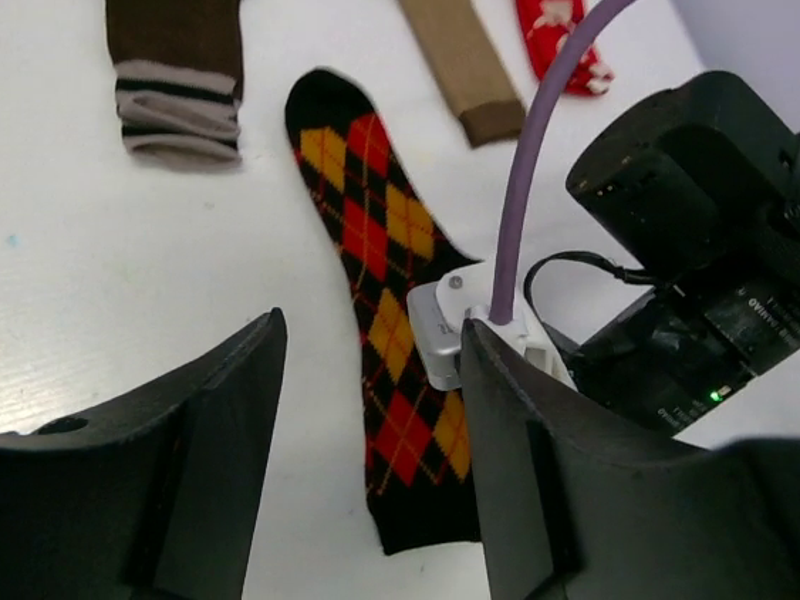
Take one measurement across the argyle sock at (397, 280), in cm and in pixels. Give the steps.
Actual size: about 30.8 cm
Edge pixels: (356, 87), (453, 541)
Size in pixels = sqrt((453 - 356)^2 + (541 - 87)^2) = 464 px
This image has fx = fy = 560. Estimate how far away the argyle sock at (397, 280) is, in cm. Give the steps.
Distance = focal length * actual size / size in pixels = 560 * 30.8 / 464 = 37.2 cm
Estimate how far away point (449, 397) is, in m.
0.36
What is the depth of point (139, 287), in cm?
31.0
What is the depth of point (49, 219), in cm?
30.1
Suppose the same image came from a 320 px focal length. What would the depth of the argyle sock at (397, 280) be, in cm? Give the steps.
Distance = focal length * actual size / size in pixels = 320 * 30.8 / 464 = 21.2 cm
